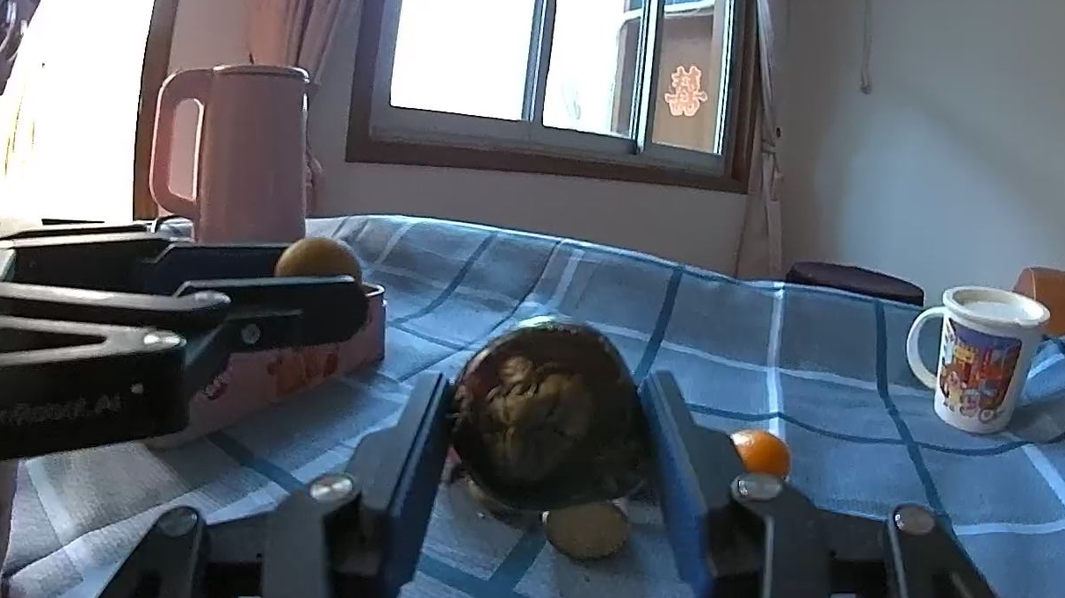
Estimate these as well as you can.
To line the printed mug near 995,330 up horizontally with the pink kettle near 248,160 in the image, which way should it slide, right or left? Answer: left
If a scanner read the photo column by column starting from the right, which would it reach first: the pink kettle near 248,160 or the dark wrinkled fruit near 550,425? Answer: the dark wrinkled fruit
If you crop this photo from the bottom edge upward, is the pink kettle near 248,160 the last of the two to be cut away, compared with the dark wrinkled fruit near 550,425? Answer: yes
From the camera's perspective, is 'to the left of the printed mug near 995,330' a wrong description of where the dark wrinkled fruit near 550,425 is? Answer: no
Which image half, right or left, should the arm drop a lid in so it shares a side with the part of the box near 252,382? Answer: left
